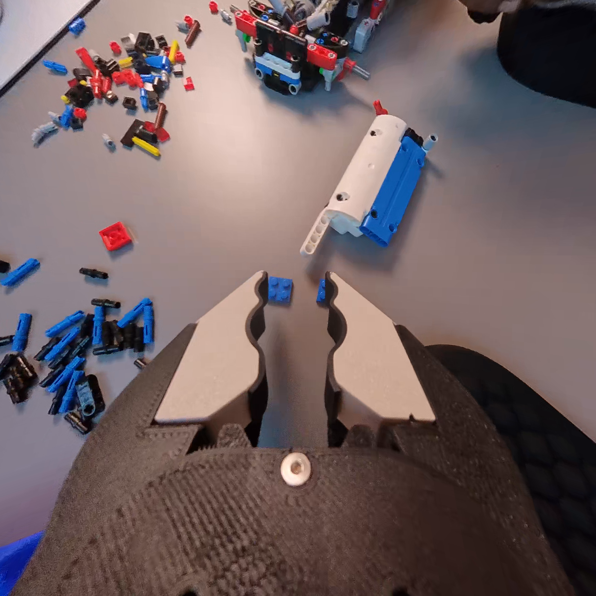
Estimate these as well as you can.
**Find the depth of the red plate located at (115, 236). I need it in inches.**
About 6.9 inches

**Depth-wise, the car located at (296, 48) or the spot at (60, 476): which comes first?**
The spot at (60, 476)

**Give me the difference in range between the spot at (585, 97) and the spot at (6, 399), the first being farther. I need it in inches.**
About 2.3 inches

